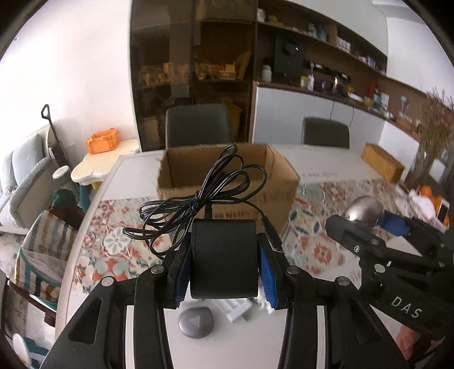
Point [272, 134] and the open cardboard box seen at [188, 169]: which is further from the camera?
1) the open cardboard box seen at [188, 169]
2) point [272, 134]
2) point [272, 134]
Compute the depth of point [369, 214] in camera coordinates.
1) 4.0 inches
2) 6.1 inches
1) 4.0 inches
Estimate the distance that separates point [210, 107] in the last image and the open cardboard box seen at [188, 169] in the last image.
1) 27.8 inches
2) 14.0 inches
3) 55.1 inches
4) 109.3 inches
1) 27.8 inches
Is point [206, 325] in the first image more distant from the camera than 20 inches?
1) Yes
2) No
2) No
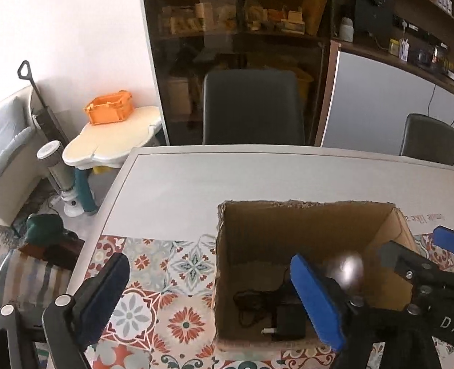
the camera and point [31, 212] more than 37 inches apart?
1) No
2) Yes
2) Yes
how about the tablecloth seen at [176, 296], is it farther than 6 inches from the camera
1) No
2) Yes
2) Yes
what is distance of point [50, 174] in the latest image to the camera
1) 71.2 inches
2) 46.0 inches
2) 46.0 inches
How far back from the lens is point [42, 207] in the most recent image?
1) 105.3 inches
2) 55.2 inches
2) 55.2 inches
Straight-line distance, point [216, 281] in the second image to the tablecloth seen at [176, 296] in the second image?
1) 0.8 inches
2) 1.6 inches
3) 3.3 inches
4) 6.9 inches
4) 6.9 inches
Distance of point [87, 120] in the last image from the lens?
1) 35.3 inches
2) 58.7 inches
2) 58.7 inches
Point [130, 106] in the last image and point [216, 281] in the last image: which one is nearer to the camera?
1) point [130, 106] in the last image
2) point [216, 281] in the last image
2) point [216, 281] in the last image
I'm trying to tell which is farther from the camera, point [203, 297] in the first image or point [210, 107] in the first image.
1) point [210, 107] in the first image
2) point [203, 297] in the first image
1) point [210, 107] in the first image
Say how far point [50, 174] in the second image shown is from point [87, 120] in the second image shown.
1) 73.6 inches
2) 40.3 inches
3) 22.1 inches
3) 22.1 inches
